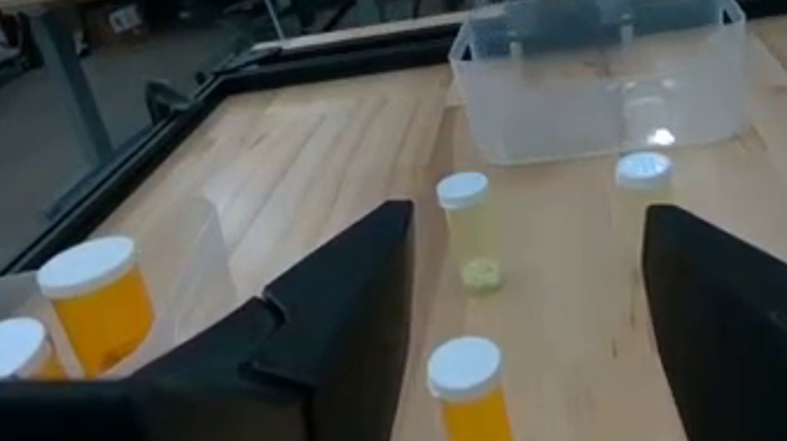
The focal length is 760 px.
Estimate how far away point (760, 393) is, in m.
0.07
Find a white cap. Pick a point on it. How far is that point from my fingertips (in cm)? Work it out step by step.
Where the fingertips would meet: pixel (545, 246), depth ≈ 11.0 cm
White cap: pixel (465, 355), depth ≈ 26.9 cm
Ahead = object depth - fingertip depth = 26.9 - 11.0 = 15.9 cm
Right of the fingertips ≈ -1.3 cm
Down from the fingertips ≈ 6.7 cm
Distance = √(ahead² + right² + down²) = √(15.9² + (-1.3)² + 6.7²) = 17.3 cm
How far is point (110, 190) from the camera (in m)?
0.59
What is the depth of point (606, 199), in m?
0.47
